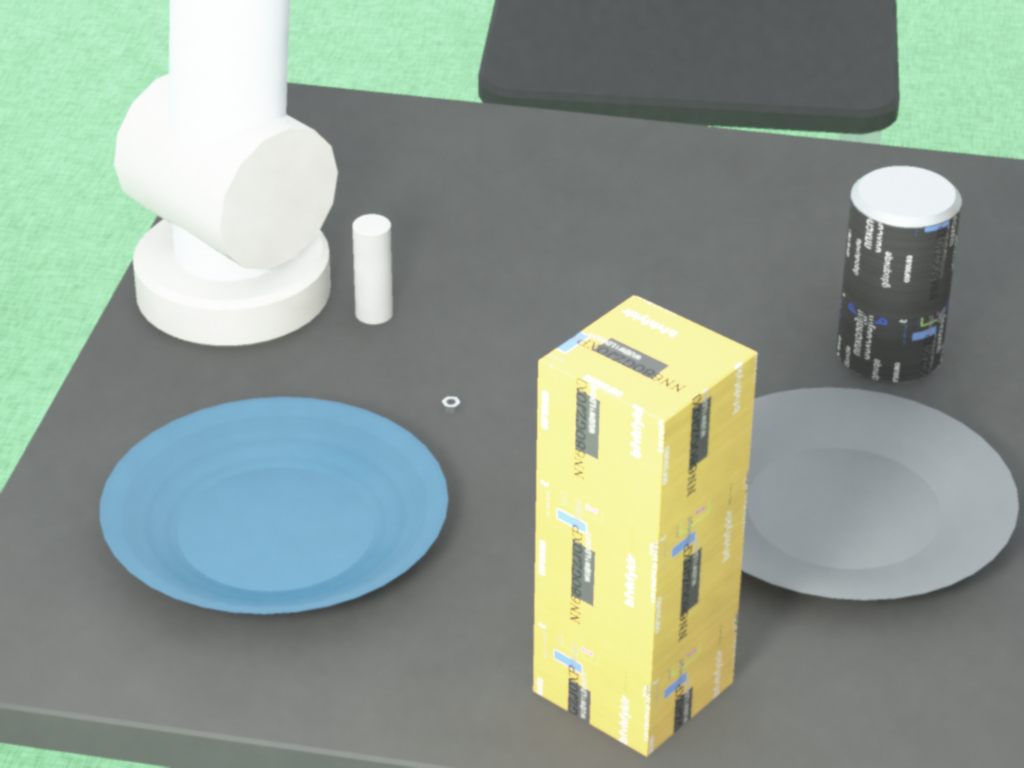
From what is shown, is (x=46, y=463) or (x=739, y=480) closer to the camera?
(x=739, y=480)

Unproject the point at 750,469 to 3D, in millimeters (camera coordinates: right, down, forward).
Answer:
(140, 50, 1577)

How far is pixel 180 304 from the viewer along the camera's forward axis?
166.9cm

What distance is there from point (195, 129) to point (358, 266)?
5.41 inches

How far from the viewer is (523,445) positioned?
1.605 meters

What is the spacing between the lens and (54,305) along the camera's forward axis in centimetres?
326.3

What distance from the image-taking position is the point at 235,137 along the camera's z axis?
5.322ft

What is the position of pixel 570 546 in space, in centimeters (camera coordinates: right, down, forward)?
(2.9, 8.2, 135.2)

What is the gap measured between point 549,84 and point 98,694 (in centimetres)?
146.3

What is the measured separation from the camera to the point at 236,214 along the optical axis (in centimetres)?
162.5

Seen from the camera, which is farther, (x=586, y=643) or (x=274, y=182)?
(x=274, y=182)

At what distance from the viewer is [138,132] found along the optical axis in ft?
5.443

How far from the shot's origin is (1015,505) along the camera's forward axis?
153.3cm

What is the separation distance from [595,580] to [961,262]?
0.522 m

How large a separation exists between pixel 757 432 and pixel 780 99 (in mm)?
1217

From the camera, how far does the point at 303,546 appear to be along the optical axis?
1520 mm
